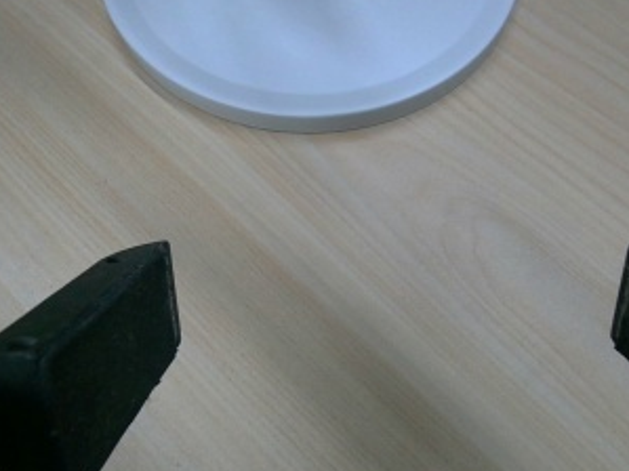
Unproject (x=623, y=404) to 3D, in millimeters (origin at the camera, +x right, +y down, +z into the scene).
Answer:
(115, 63, 160)

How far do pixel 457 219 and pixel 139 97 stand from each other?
15.1 cm

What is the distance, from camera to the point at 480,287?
0.177 meters

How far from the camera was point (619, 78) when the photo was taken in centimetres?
20.3

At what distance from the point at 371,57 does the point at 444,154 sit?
5.4cm

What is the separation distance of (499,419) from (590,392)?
0.120 feet

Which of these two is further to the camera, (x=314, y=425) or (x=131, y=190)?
(x=131, y=190)

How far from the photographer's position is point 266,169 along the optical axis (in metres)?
0.198

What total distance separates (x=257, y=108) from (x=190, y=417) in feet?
0.405

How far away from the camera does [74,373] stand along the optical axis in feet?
0.202

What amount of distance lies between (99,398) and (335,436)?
0.374 ft

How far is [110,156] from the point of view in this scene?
0.667ft

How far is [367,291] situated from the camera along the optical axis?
0.586 ft

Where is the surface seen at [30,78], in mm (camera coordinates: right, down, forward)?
(-129, -72, 218)

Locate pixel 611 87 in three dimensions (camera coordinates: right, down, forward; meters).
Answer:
(0.140, -0.070, 0.202)

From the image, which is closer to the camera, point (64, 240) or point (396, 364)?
point (396, 364)

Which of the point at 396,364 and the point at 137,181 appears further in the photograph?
the point at 137,181

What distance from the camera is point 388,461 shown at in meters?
0.160

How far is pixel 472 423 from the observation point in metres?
0.162

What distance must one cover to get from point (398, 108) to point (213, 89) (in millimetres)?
80

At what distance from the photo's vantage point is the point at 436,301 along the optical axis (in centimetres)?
17.6
